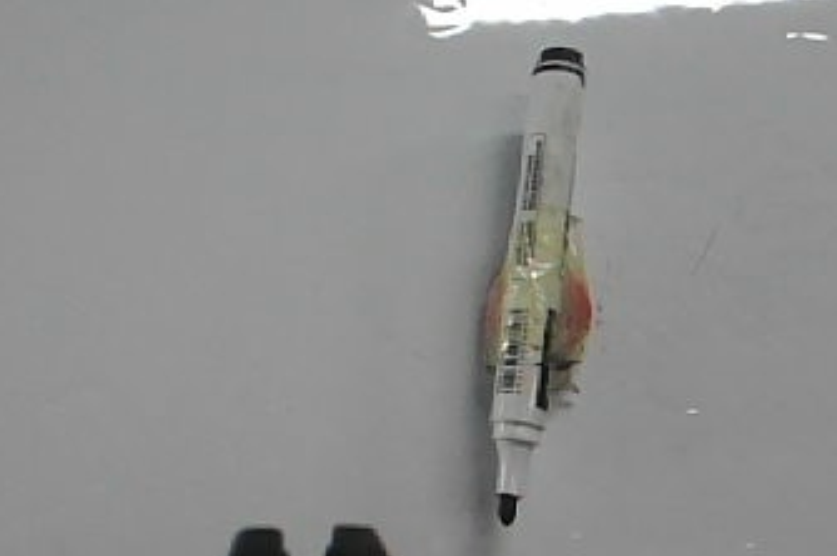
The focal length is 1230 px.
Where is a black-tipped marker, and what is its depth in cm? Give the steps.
Position in the image: (537, 286)
Edges: (508, 525), (556, 49)
Apparent span = √((556 − 508)² + (525 − 49)²) = 478 px
Actual span ≈ 14.1 cm
Depth = focal length × actual span ÷ apparent span = 1230 × 14.1 ÷ 478 = 36.3 cm
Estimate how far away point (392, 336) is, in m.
0.357
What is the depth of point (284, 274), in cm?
36.4
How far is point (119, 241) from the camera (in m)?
0.370
